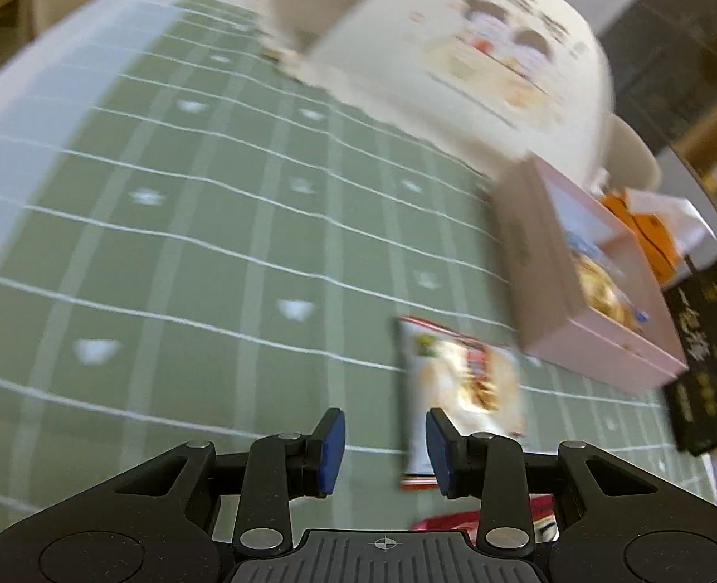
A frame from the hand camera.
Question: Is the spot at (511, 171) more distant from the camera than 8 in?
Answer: Yes

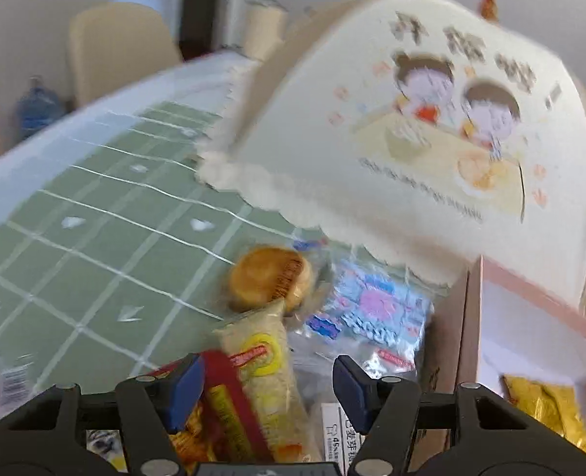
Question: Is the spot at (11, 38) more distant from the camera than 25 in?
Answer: Yes

